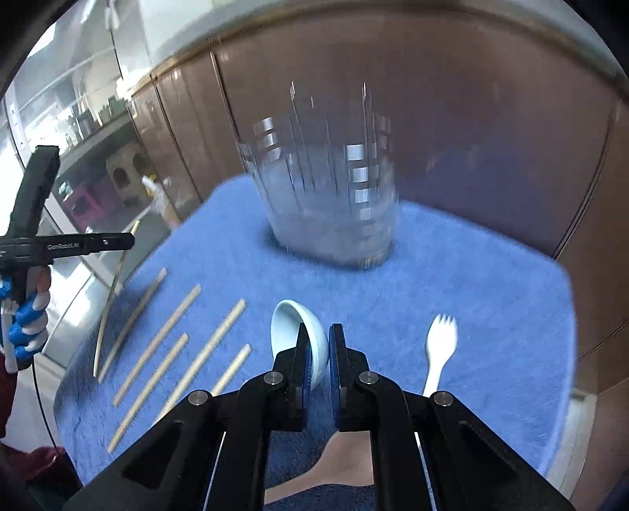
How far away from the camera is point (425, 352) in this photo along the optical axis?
19.3 centimetres

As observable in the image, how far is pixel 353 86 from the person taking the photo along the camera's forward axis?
0.23 meters

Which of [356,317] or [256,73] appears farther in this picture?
[256,73]

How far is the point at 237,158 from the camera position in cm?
42.6

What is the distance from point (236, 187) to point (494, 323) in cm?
44.2

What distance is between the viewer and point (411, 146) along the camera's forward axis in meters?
0.25

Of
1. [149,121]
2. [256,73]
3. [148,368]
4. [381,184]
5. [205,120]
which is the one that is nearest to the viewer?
[381,184]

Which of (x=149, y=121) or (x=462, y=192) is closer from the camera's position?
(x=462, y=192)

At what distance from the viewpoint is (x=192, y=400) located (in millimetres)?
62

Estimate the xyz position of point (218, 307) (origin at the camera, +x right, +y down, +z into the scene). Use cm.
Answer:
(-11.3, 4.4, 25.2)

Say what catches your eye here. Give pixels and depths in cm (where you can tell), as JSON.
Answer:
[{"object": "white spork", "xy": [442, 338], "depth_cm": 19.4}, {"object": "chopstick", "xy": [104, 318]}, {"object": "towel", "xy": [472, 275], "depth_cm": 23.1}, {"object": "pale blue soup spoon", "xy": [295, 326]}, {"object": "pinkish spoon", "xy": [342, 460]}, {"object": "clear utensil holder", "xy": [330, 204]}]

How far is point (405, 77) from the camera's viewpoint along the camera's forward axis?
7.45 inches

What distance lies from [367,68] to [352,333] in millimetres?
286

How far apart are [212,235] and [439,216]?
1.059 feet

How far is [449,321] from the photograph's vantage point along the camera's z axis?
205 mm

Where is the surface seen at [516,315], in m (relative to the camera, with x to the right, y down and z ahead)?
(0.208, 0.051, 0.191)

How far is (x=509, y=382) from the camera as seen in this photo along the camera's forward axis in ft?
0.51

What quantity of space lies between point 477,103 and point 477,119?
0.064ft
